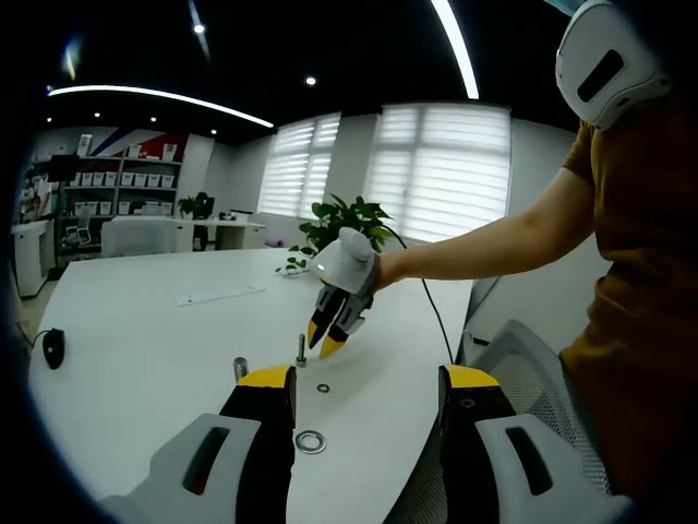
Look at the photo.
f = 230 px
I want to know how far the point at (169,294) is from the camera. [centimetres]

46.9 cm.

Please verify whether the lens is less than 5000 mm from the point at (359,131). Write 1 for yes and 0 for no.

1

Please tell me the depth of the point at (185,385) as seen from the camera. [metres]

0.226 m.

